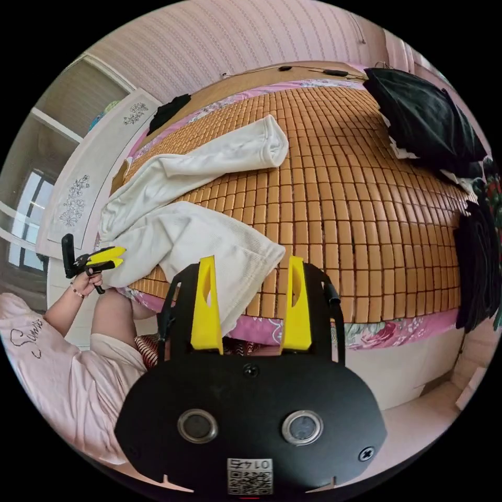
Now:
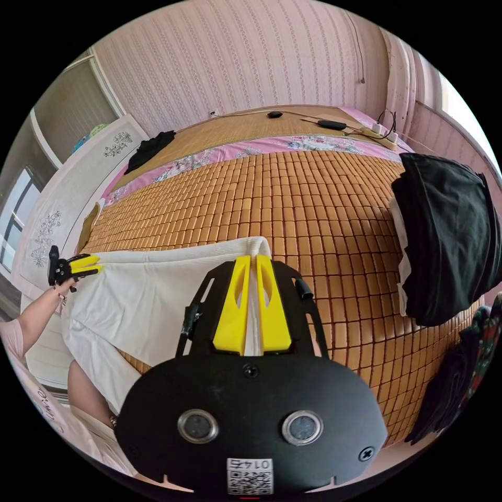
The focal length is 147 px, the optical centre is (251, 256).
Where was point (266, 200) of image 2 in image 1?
[287, 114]
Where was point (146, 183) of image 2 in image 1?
[176, 128]
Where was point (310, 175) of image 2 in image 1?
[318, 98]
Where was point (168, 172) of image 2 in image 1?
[197, 116]
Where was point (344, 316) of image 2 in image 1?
[355, 156]
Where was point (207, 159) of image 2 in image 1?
[232, 100]
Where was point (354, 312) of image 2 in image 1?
[361, 154]
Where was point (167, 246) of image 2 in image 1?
hidden
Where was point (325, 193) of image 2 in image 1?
[330, 106]
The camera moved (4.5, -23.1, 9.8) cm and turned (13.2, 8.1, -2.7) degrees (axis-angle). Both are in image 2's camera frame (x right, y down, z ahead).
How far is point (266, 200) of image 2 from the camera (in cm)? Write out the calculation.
Match in image 1: (287, 114)
Lens distortion: too large to triangulate
Estimated depth ≈ 32.3 cm
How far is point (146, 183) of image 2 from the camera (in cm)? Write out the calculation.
Match in image 1: (176, 128)
Lens distortion: too large to triangulate
Estimated depth ≈ 57.2 cm
